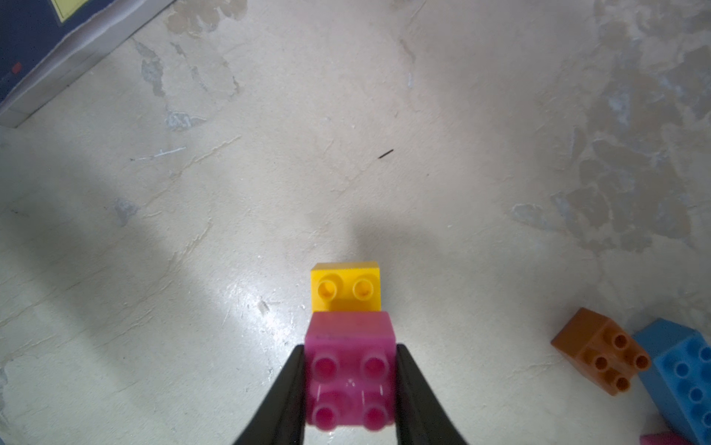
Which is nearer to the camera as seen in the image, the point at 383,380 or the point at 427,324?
the point at 383,380

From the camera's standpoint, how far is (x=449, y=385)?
17.2 centimetres

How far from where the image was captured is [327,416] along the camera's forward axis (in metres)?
0.09

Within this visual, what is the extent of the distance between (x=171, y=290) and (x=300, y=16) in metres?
0.20

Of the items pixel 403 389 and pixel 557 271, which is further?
pixel 557 271

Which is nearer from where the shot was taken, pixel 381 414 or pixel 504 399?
pixel 381 414

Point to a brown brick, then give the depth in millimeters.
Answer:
(600, 351), 150 millimeters

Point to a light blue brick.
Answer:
(681, 374)

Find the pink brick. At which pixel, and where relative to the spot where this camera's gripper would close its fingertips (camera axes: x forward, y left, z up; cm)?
(350, 385), offset (-0.9, 0.1, -0.3)

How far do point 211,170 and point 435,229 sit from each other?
16.1 centimetres

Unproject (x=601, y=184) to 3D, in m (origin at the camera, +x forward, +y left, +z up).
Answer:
(0.169, -0.170, 0.023)

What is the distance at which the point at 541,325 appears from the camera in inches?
6.70

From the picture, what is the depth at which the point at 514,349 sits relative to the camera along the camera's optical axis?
17.1cm

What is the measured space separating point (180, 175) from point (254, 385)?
147 mm

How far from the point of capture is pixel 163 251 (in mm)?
176

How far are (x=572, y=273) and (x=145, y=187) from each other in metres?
0.30

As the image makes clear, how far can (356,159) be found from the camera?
0.17m

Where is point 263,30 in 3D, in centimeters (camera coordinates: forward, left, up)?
(17.5, 6.2, 12.4)

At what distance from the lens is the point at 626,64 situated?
17.0cm

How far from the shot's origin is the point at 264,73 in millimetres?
175
